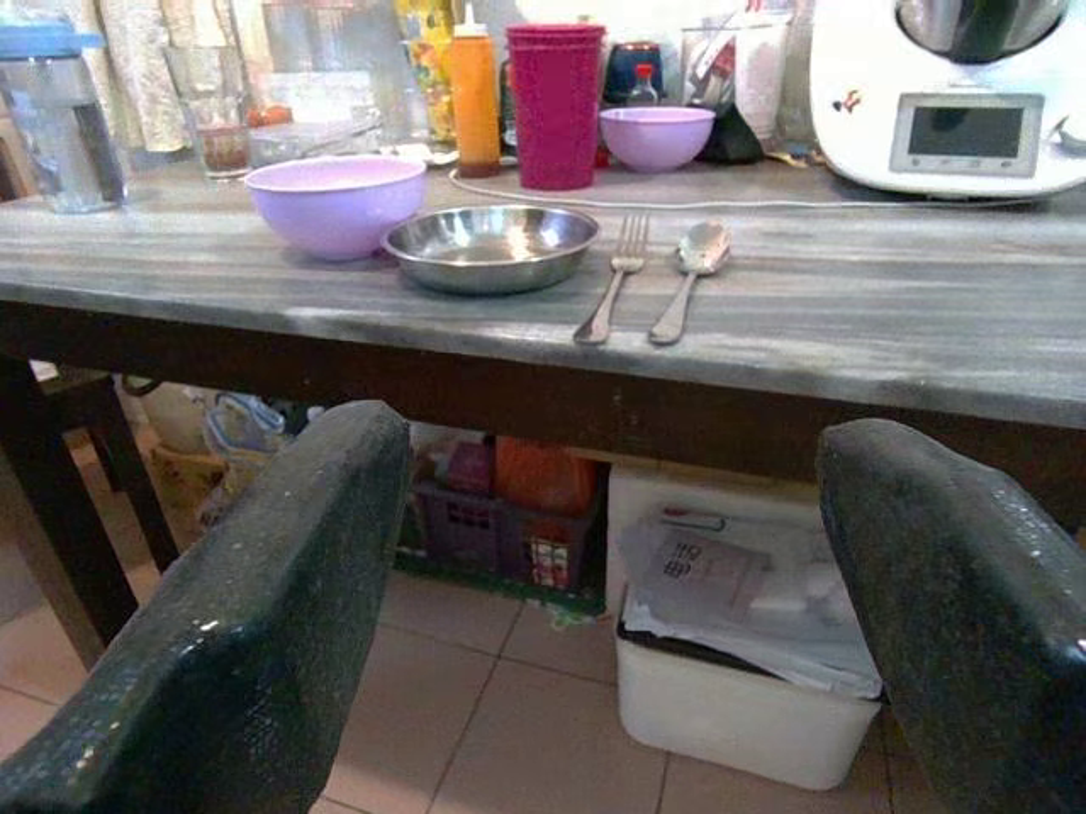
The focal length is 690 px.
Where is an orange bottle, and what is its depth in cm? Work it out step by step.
Position in the image: (474, 94)
Endpoints: (451, 96), (497, 93)
Size in pixels = sqrt((497 - 451)**2 + (96 - 93)**2) = 46 px
Real size ~ 5.4 cm
Depth = focal length * real size / size in pixels = 690 * 5.4 / 46 = 81.0 cm
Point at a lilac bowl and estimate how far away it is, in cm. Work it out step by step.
Position in the image: (336, 202)
Endpoints: (255, 207), (419, 207)
Size in pixels = 419 - 255 = 164 px
Real size ~ 12.6 cm
Depth = focal length * real size / size in pixels = 690 * 12.6 / 164 = 53.0 cm
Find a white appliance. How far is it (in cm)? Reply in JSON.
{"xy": [964, 94], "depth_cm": 66.3}
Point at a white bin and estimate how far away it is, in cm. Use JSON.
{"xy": [745, 653], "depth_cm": 79.6}
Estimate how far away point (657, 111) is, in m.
0.90
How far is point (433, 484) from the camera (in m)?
1.20
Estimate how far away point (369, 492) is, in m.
0.08
